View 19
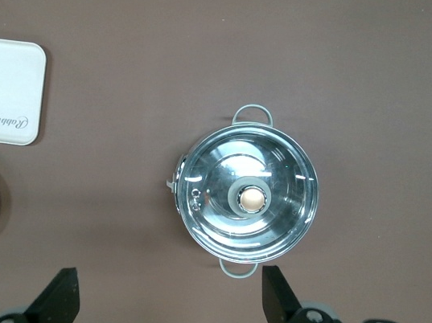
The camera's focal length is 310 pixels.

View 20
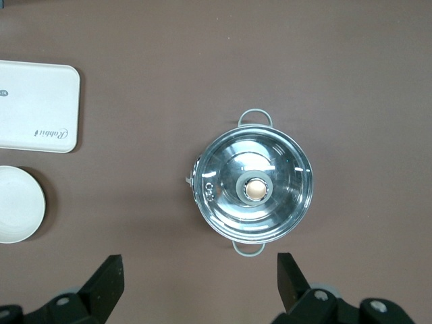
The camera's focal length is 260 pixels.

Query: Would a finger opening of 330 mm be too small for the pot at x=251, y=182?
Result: nope
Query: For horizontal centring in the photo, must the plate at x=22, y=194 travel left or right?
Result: right
